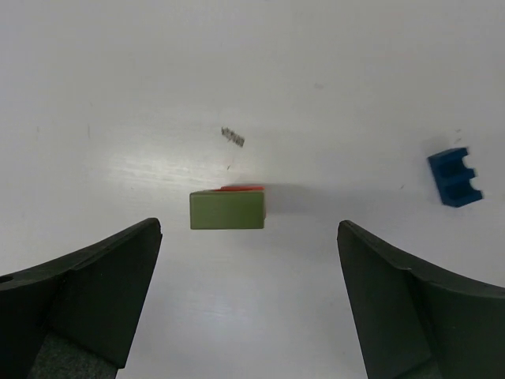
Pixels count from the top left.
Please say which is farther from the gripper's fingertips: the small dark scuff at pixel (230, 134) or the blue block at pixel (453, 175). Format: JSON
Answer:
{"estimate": "blue block"}
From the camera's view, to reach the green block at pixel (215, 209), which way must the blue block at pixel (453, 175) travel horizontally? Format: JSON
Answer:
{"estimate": "left"}
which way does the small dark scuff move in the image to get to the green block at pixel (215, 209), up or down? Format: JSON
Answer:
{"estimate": "down"}
